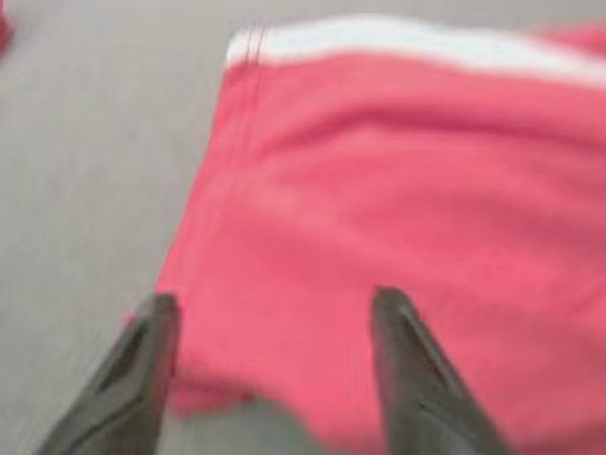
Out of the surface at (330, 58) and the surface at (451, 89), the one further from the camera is the surface at (330, 58).
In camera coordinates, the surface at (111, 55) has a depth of 35 cm.
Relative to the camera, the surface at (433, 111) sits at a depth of 19 cm.
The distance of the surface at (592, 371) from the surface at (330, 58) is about 14 cm.
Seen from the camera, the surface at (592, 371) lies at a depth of 13 cm.
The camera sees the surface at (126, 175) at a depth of 28 cm.
